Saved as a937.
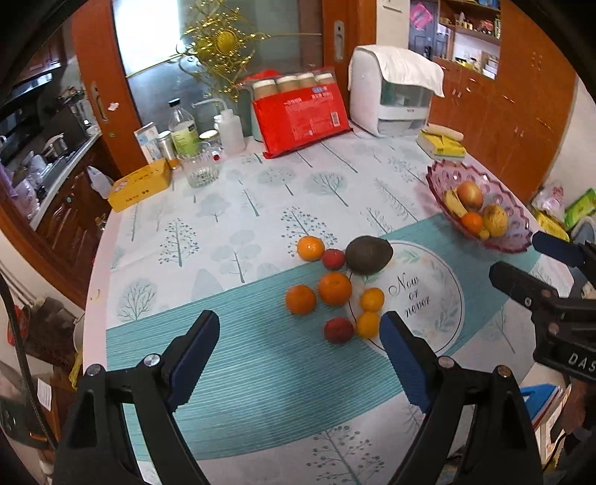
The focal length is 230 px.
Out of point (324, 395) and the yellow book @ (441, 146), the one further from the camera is the yellow book @ (441, 146).
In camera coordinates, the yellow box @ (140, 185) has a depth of 471 mm.
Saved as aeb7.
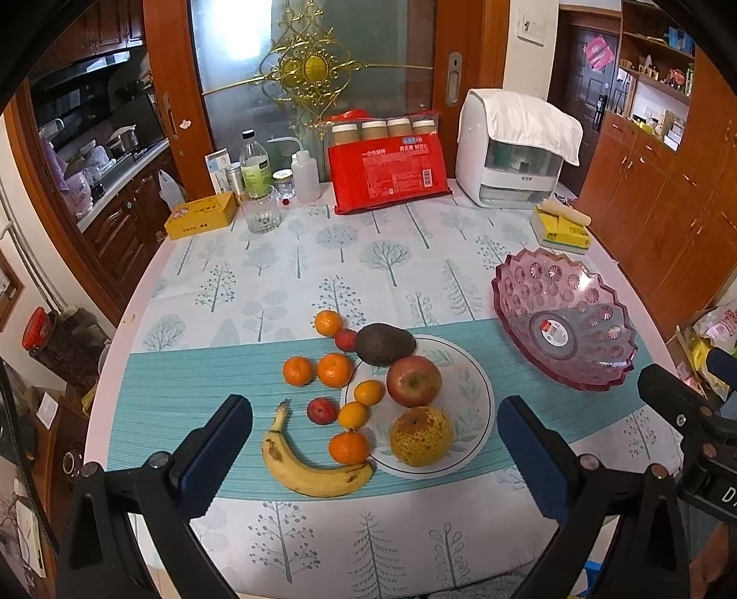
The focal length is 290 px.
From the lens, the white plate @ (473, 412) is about 347 mm away.
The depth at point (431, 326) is 442 mm.
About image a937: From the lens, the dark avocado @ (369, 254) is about 300 mm away.
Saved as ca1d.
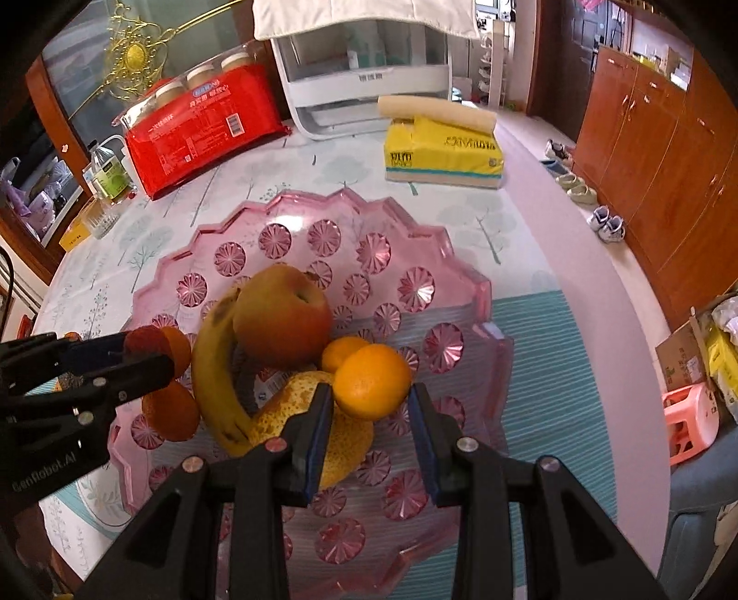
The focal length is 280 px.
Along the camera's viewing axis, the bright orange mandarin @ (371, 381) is 109 mm out.
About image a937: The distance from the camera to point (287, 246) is 377 mm.
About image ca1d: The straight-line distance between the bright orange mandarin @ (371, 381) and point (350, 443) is 42 mm.
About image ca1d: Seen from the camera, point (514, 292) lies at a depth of 220 mm.
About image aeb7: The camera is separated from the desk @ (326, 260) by 546 mm.
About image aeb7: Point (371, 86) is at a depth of 616 mm.
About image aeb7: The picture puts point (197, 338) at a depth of 429 mm.
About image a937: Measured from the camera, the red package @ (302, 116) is 509 mm away.
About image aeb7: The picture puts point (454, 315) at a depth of 453 mm.
